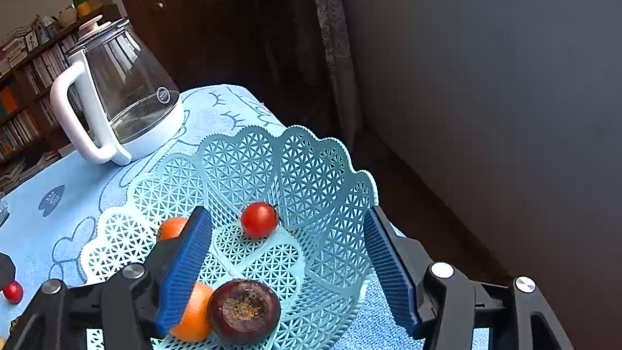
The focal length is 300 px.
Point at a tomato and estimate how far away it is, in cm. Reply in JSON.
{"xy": [259, 218], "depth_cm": 21.3}
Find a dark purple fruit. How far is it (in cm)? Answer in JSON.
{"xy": [243, 308], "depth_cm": 14.6}
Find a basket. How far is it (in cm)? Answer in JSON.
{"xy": [316, 264], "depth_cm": 18.2}
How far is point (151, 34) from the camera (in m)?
1.730
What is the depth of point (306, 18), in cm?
110.0
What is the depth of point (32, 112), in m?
1.527
